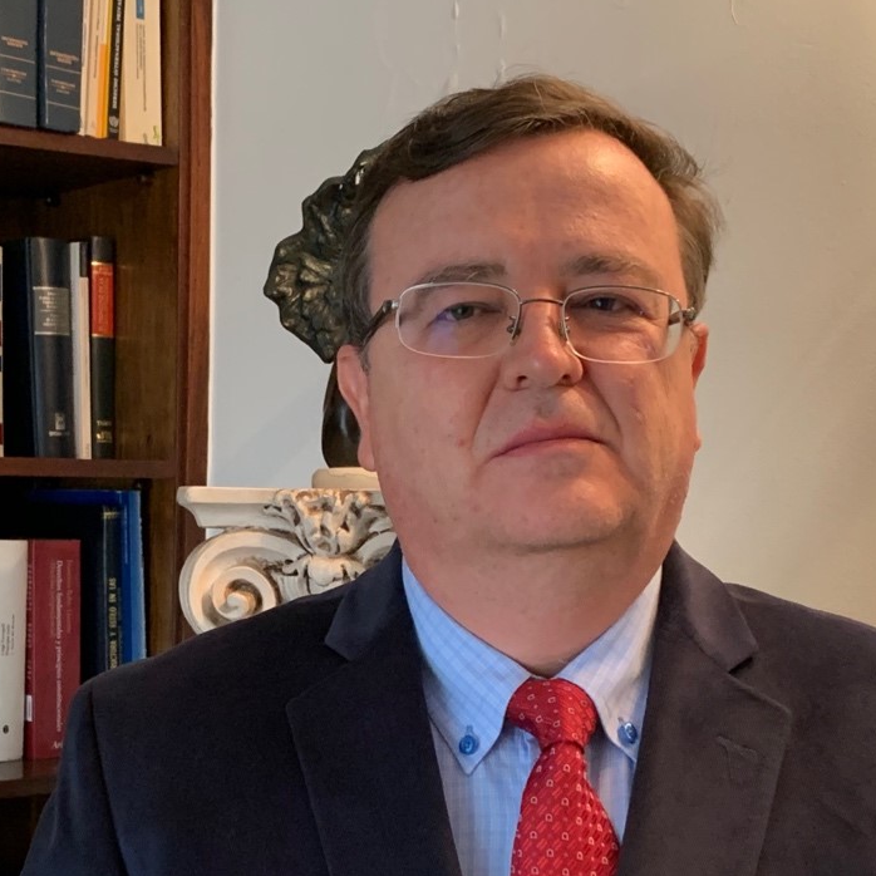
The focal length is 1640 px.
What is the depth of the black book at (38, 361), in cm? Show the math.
Edge pixels: (37, 237), (40, 456)
Physical size ≈ 31.3 cm
Size in pixels = √((40 − 37)² + (456 − 237)²) = 219 px
Depth = focal length × physical size / size in pixels = 1640 × 31.3 / 219 = 234.4 cm
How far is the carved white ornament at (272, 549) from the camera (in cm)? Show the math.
Edge pixels: (179, 584), (389, 516)
Physical size ≈ 24.6 cm
Size in pixels = √((389 − 179)² + (584 − 516)²) = 221 px
Depth = focal length × physical size / size in pixels = 1640 × 24.6 / 221 = 182.6 cm
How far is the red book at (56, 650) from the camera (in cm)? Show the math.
Edge pixels: (54, 539), (52, 760)
Physical size ≈ 31.5 cm
Size in pixels = √((54 − 52)² + (760 − 539)²) = 221 px
Depth = focal length × physical size / size in pixels = 1640 × 31.5 / 221 = 233.8 cm
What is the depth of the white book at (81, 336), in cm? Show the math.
Edge pixels: (78, 242), (83, 459)
Physical size ≈ 31.6 cm
Size in pixels = √((83 − 78)² + (459 − 242)²) = 217 px
Depth = focal length × physical size / size in pixels = 1640 × 31.6 / 217 = 238.8 cm
